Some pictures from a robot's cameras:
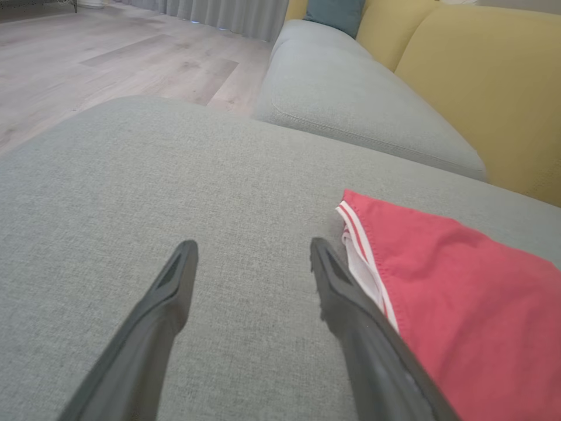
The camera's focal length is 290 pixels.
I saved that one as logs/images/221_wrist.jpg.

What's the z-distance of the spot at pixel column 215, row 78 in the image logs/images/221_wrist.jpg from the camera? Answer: 179.1 centimetres
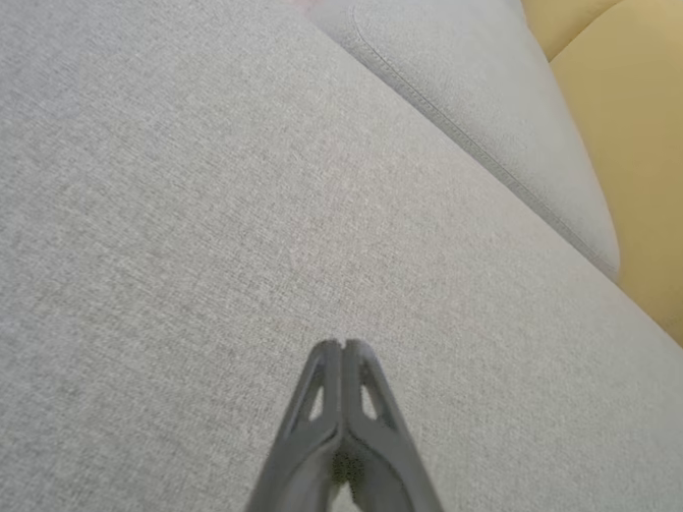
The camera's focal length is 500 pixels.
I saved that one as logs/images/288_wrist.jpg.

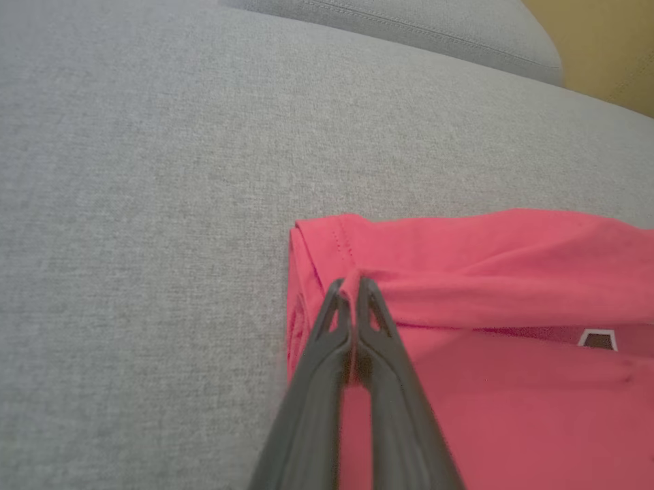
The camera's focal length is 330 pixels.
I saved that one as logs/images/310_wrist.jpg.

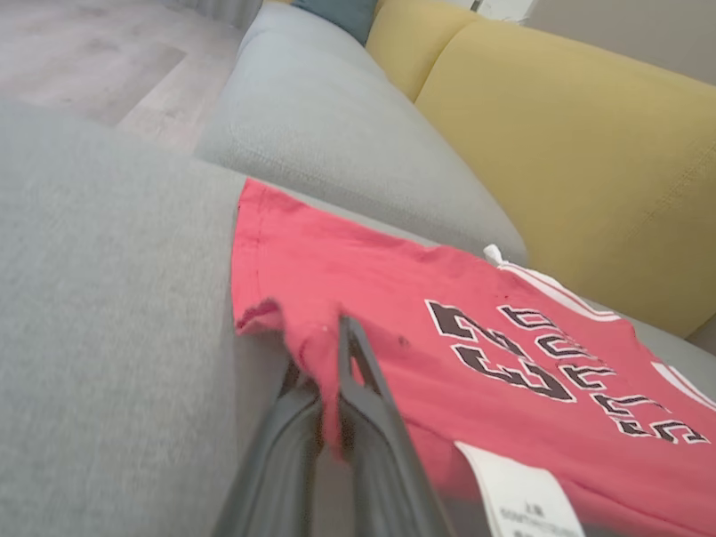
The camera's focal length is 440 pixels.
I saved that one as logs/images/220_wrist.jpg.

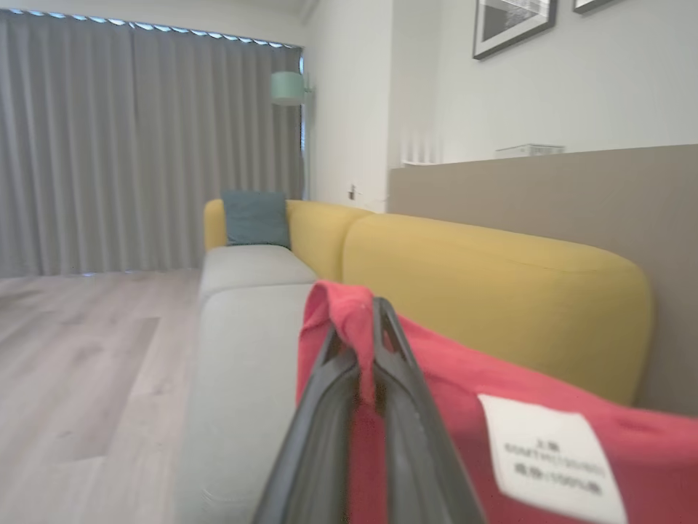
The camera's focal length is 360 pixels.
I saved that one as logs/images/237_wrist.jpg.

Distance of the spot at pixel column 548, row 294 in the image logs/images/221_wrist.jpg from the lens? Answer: 21.3 centimetres
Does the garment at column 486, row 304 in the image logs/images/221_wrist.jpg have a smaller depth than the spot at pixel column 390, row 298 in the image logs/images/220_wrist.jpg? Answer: yes
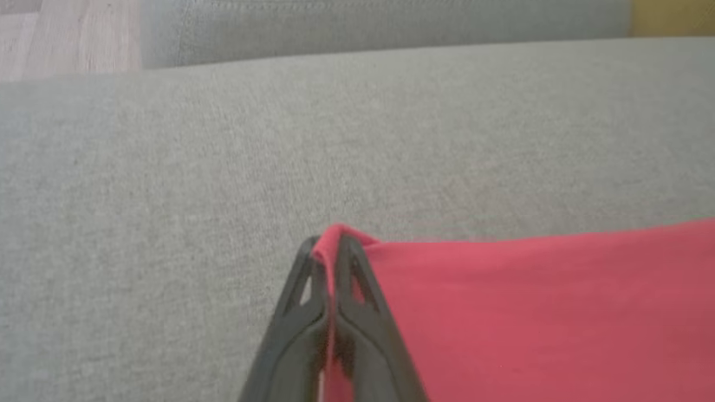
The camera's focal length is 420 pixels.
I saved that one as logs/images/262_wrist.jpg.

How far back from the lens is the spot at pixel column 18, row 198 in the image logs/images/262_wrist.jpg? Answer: 17.0 centimetres
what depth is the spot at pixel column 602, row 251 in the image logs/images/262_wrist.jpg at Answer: 17.7 centimetres
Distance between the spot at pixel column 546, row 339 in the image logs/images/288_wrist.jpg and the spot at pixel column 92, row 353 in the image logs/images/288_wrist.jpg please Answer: 25.7 centimetres
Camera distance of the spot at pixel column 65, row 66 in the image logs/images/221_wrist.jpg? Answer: 135.6 centimetres
